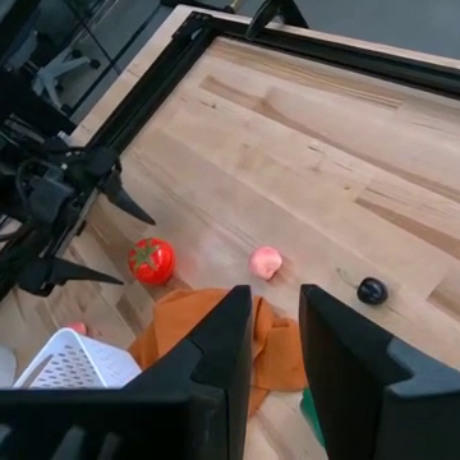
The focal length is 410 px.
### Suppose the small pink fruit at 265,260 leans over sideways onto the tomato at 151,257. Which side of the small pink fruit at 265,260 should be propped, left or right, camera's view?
left

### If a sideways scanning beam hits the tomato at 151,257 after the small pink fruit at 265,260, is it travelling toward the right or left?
left

